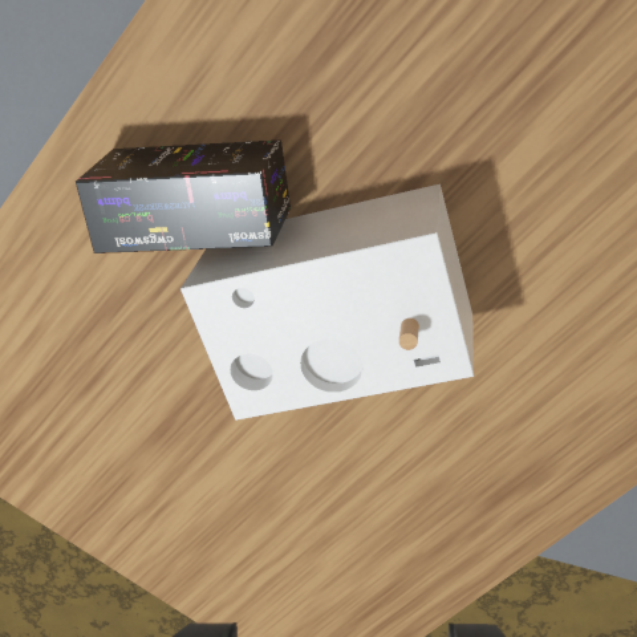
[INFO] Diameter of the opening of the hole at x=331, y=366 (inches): 1.3
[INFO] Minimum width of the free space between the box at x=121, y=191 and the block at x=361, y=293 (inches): 0.2
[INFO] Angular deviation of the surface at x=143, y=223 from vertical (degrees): 90
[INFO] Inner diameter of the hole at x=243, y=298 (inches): 0.5
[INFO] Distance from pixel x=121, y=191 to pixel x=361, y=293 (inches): 5.1
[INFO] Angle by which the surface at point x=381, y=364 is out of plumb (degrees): 90
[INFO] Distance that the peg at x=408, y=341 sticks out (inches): 0.6
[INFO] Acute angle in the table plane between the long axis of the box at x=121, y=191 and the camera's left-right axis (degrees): 7
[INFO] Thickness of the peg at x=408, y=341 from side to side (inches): 0.4
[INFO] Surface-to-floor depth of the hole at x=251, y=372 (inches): 0.4
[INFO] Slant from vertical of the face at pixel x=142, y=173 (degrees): 2
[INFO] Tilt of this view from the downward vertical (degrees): 30
